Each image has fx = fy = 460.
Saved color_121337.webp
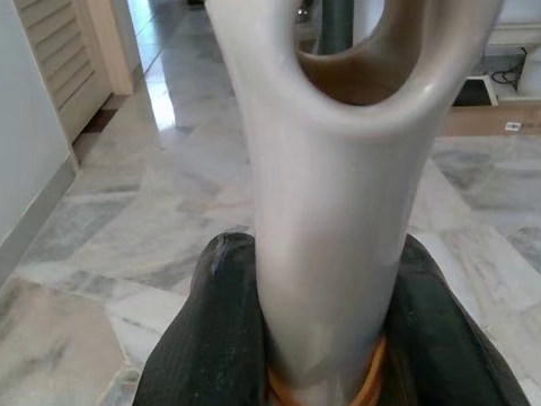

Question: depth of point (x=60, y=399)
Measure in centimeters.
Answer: roughly 90.3 centimeters

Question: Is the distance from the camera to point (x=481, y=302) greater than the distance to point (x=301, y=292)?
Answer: yes

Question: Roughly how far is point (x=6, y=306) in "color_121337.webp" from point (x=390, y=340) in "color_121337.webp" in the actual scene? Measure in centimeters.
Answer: roughly 126.0 centimeters

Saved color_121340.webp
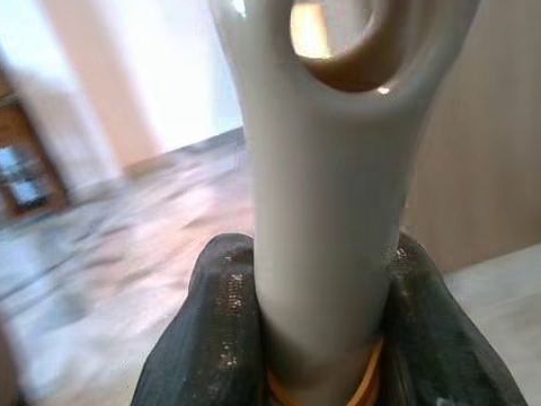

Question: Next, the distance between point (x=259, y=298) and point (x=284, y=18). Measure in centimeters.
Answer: roughly 4.2 centimeters

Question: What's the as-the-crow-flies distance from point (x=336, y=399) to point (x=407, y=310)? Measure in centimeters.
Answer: roughly 1.7 centimeters

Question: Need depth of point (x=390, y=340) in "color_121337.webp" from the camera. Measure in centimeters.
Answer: roughly 6.7 centimeters

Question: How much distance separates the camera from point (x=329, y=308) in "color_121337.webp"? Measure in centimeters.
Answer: roughly 6.2 centimeters

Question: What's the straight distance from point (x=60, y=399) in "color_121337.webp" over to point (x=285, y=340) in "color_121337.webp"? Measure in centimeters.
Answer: roughly 100.8 centimeters

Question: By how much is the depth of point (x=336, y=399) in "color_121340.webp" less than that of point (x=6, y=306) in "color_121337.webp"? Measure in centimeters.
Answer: 104.7 centimeters

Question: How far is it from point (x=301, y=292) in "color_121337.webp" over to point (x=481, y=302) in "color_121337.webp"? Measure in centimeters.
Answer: roughly 110.4 centimeters

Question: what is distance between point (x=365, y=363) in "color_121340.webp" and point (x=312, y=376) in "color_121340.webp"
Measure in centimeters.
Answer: roughly 0.8 centimeters

